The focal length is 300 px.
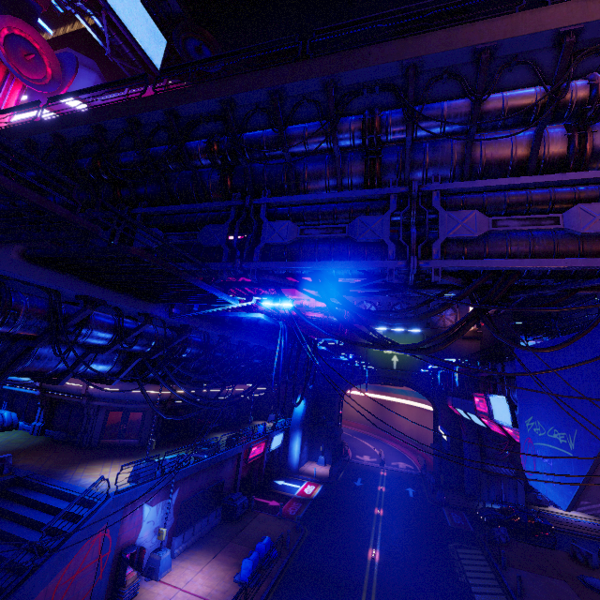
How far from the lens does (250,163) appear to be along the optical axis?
10.5 m

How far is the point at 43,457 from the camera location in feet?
61.7

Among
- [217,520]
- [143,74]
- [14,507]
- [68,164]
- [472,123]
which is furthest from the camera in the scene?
[217,520]

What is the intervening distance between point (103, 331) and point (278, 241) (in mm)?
5088

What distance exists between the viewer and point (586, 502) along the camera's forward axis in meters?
10.2

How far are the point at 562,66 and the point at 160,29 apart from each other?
4055 centimetres

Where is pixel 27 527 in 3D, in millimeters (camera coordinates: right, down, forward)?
(-12163, 10154, 13398)

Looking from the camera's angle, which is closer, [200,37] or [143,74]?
[143,74]

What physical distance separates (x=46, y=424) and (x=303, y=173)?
92.5ft

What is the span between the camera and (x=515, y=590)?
17844 millimetres

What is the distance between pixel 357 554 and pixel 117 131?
88.1 ft

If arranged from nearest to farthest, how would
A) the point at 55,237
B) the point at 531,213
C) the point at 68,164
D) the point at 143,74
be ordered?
1. the point at 55,237
2. the point at 531,213
3. the point at 143,74
4. the point at 68,164

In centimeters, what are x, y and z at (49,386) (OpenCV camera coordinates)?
(-1942, 672, 2323)

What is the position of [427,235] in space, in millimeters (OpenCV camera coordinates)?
(3296, -1654, 7727)

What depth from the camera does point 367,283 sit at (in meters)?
8.59

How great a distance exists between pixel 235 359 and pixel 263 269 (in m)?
5.68

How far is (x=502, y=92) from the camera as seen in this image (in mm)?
7379

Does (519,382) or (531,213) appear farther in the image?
(519,382)

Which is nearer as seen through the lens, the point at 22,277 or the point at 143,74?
the point at 22,277

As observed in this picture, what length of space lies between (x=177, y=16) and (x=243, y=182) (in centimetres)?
3580

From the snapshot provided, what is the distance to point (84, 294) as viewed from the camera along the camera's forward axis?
18.3 feet

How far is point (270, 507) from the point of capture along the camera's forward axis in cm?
2555

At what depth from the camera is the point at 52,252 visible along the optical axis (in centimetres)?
431
